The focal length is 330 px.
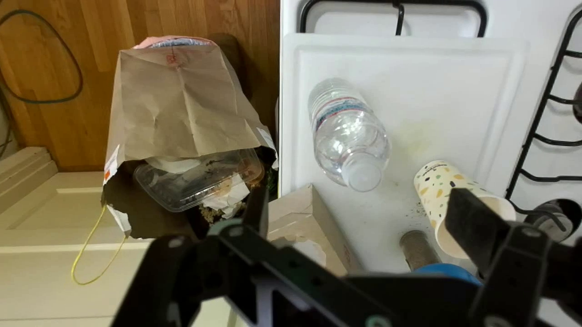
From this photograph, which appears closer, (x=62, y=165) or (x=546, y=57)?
(x=546, y=57)

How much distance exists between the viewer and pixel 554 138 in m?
0.497

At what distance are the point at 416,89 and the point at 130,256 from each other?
959 mm

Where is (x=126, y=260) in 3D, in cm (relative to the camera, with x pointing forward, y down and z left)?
(99.2, 28.7, 49.6)

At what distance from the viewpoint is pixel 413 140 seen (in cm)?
43.9

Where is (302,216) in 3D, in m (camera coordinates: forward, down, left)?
(0.405, 0.063, -0.010)

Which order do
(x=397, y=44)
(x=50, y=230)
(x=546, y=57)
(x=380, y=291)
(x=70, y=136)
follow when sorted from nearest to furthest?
(x=380, y=291) < (x=397, y=44) < (x=546, y=57) < (x=50, y=230) < (x=70, y=136)

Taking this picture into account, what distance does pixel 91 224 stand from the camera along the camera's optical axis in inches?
45.87

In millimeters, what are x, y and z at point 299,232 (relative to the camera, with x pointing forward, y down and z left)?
(407, 83, -7)

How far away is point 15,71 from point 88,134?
1.178 ft

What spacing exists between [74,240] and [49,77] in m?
0.746

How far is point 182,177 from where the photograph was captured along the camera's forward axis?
723 mm

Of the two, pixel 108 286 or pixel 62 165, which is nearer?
pixel 108 286

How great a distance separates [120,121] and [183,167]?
5.18 inches

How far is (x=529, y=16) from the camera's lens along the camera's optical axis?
0.413 metres

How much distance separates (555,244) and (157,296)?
0.129 metres

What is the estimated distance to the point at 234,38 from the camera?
1304mm

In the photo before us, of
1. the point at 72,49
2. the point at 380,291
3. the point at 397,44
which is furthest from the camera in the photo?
the point at 72,49

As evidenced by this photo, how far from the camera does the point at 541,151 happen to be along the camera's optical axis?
1.654 feet

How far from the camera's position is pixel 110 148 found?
0.575 m

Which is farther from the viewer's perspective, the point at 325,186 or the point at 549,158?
the point at 549,158

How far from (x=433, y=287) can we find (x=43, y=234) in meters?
1.366

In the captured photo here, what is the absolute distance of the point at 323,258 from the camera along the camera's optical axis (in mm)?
428
